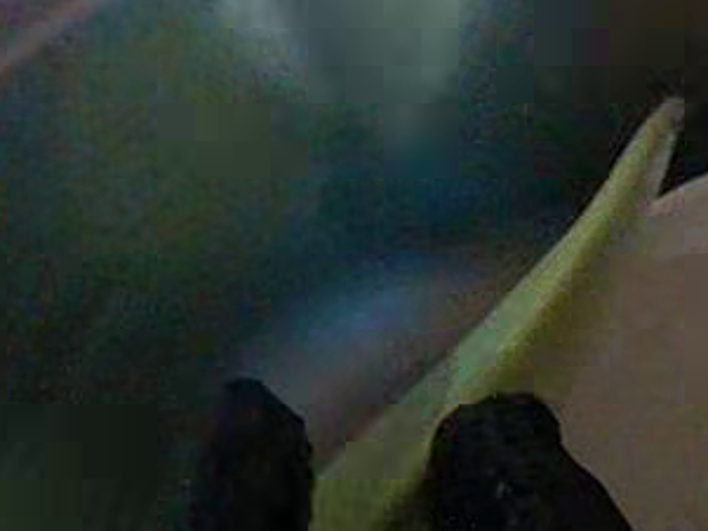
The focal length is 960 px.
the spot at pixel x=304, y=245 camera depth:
325 mm
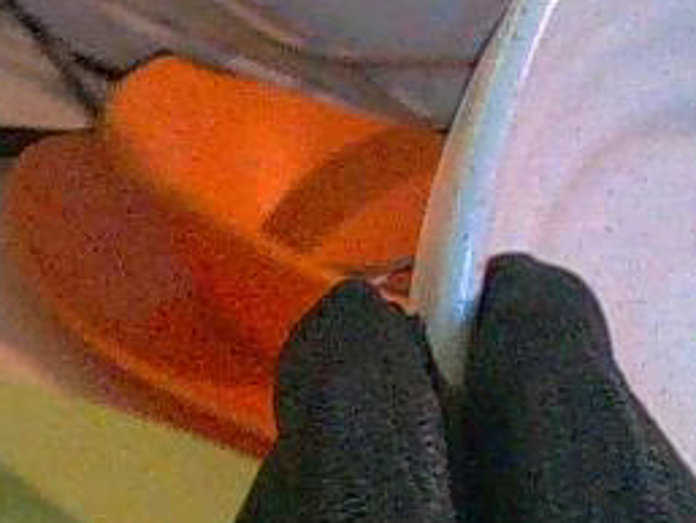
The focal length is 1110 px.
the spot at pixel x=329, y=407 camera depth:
75 mm
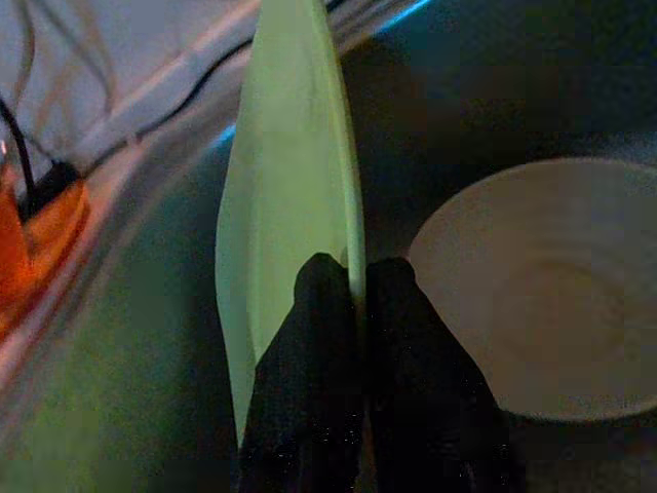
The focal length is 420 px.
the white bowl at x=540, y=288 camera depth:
288 mm
